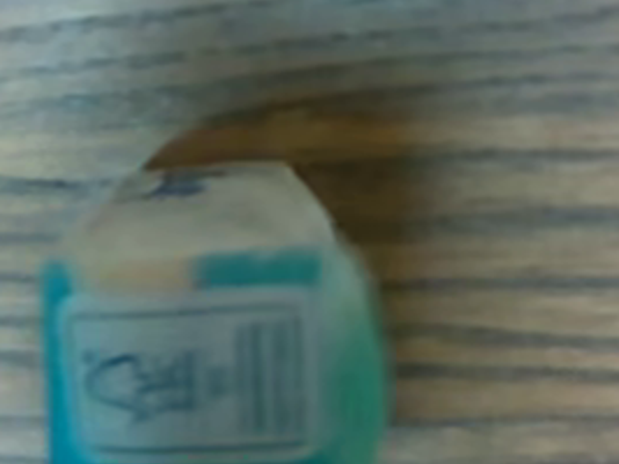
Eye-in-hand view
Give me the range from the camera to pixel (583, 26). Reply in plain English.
Pixel (583, 26) sits about 10.2 centimetres away.
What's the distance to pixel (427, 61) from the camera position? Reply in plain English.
About 10.2 centimetres from the camera.
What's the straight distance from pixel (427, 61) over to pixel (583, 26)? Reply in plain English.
Somewhere around 2.0 centimetres.
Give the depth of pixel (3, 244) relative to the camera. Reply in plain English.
Depth: 10.4 centimetres.
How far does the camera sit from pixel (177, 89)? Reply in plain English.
That's 10.1 centimetres.
